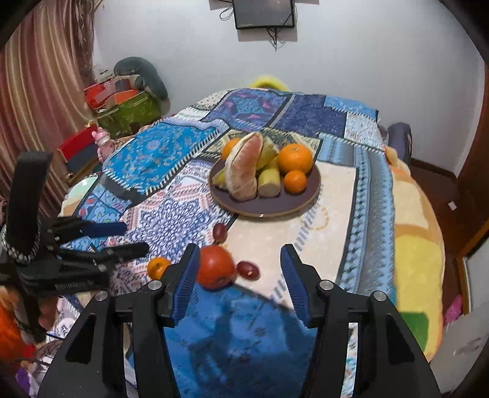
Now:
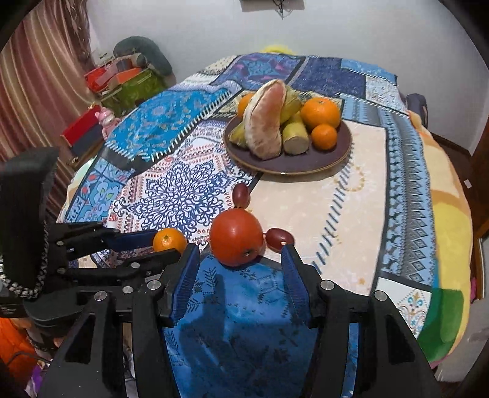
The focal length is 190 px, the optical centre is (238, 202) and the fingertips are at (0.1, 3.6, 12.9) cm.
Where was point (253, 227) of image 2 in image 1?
[227, 260]
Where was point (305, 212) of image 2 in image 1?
[272, 248]
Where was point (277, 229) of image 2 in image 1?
[245, 261]
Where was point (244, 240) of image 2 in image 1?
[219, 270]
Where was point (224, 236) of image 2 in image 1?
[203, 266]
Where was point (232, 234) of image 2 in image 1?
[210, 264]
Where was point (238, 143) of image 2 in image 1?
[220, 186]
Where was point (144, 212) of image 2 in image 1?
[139, 240]
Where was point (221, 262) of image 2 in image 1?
[201, 285]
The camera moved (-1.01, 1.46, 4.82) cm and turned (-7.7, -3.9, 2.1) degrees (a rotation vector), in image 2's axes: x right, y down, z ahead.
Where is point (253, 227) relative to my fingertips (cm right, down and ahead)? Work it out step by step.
Match in image 1: (227, 260)
Lens distortion: too large to triangulate
Depth: about 15.1 cm
Right of the camera = (x - centre x) * depth / focal length = (253 - 238) * 15.1 / 190 = 1.2 cm
Down from the camera = (y - centre y) * depth / focal length = (227 - 202) * 15.1 / 190 = 2.0 cm
From the fingertips = (right, down, depth) - fingertips = (1.2, 2.0, 15.1) - (0.1, 3.6, 12.9) = (1.1, -1.6, 2.2) cm
Between the fingers? no
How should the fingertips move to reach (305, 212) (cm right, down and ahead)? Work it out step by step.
Match in image 1: (272, 248)
Lens distortion: too large to triangulate
Depth: about 19.4 cm
Right of the camera: about 7.1 cm
Down from the camera: about 1.0 cm
From the fingertips = (right, down, depth) - fingertips = (7.1, 1.0, 19.4) - (0.1, 3.6, 12.9) = (7.0, -2.6, 6.5) cm
Between the fingers? no
